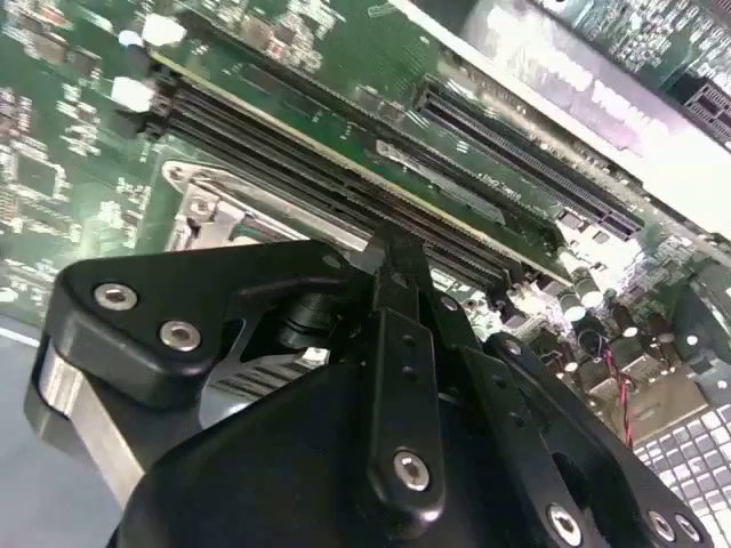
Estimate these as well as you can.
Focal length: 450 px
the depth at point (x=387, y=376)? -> The depth is 7.9 cm.
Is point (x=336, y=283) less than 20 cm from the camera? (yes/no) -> yes
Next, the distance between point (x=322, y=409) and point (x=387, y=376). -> Around 1.2 cm, point to point.
